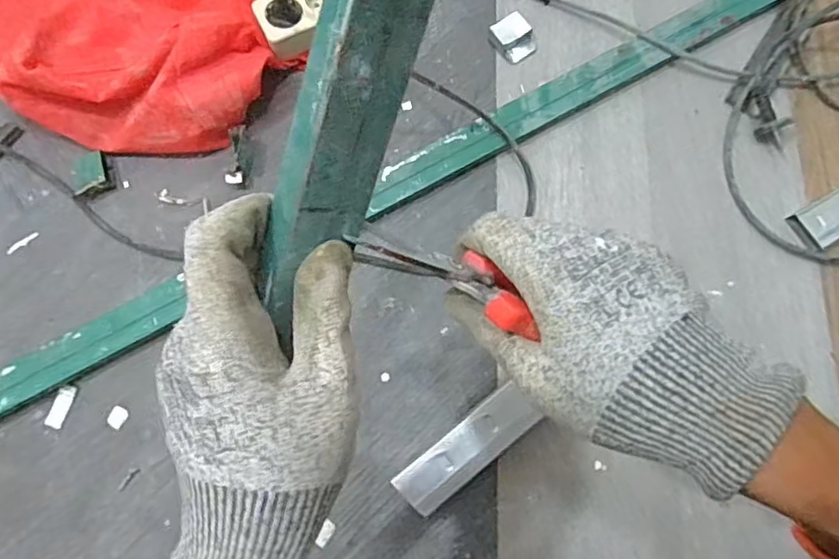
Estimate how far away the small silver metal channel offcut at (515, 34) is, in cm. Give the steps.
Edges: (500, 19), (526, 58)
Real span ~ 5.1 cm
Span in pixels = sqrt((526 - 500)**2 + (58 - 19)**2) = 47 px
Focal length ~ 610 px
Depth = focal length * real span / span in pixels = 610 * 5.1 / 47 = 66.2 cm
